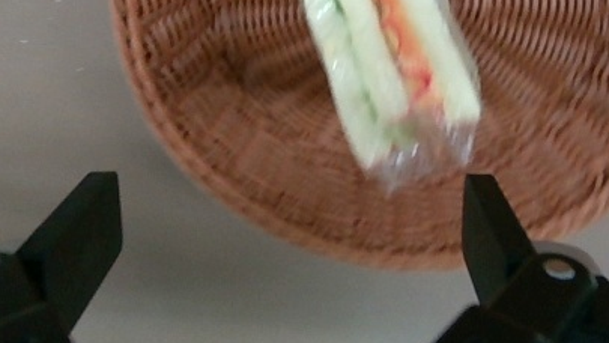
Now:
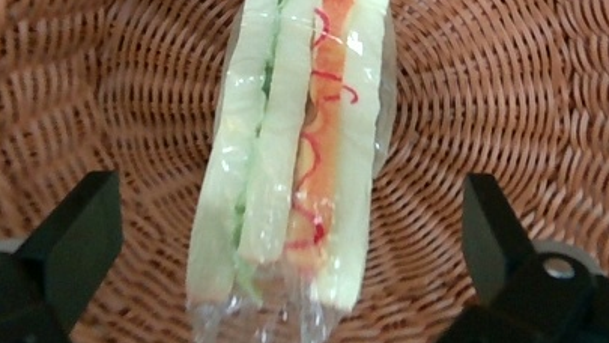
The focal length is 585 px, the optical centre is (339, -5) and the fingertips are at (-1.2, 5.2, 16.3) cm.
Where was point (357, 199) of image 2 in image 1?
[440, 42]
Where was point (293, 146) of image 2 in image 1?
[378, 33]
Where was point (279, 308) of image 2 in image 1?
[426, 143]
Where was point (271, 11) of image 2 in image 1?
out of view
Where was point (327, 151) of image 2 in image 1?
[402, 23]
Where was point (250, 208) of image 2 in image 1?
[372, 89]
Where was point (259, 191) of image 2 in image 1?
[372, 76]
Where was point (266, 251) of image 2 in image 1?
[397, 108]
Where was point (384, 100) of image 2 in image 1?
out of view
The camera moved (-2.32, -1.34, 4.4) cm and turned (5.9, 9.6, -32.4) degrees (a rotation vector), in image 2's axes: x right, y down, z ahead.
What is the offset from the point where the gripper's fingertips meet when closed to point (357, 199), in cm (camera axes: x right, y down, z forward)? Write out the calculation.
Same point in image 1: (440, 42)
Lens distortion: small
Corrected for the turn = (440, 42) rotated by (-5.9, -9.6, 32.4) degrees = (289, 120)
Shift in y = 120 − 199 = -79 px
Pixels from centre = 120 − (-5) = 125 px
Depth = (focal length × move down − pixels from centre × move ahead) ÷ shift = (585 × (-1.34) − 125 × 4.4) ÷ (-79) = (-783.9 − 550) ÷ (-79) = -1333.9 ÷ (-79) = 16.9 cm
Right of the camera = (x − centre x) × depth ÷ focal length = (357 − 339) × 16.9 ÷ 585 = 0.5 cm
Down from the camera = (y − centre y) × depth ÷ focal length = (199 − (-5)) × 16.9 ÷ 585 = 5.9 cm
Offset = (right, down, depth) − fingertips = (0.5, 5.9, 16.9) − (-1.2, 5.2, 16.3) = (1.7, 0.7, 0.6) cm
Between the fingers? yes
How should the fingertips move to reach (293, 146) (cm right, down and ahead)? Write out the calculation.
Same point in image 1: (378, 33)
Lens distortion: small
Corrected for the turn = (378, 33) rotated by (-5.9, -9.6, 32.4) degrees = (241, 79)
Shift in y = 79 − 146 = -67 px
Pixels from centre = 79 − (-5) = 84 px
Depth = (focal length × move down − pixels from centre × move ahead) ÷ shift = (585 × (-1.34) − 84 × 4.4) ÷ (-67) = (-783.9 − 369.6) ÷ (-67) = -1153.5 ÷ (-67) = 17.2 cm
Right of the camera = (x − centre x) × depth ÷ focal length = (293 − 339) × 17.2 ÷ 585 = -1.4 cm
Down from the camera = (y − centre y) × depth ÷ focal length = (146 − (-5)) × 17.2 ÷ 585 = 4.4 cm
Offset = (right, down, depth) − fingertips = (-1.4, 4.4, 17.2) − (-1.2, 5.2, 16.3) = (-0.2, -0.8, 0.9) cm
Between the fingers? maybe
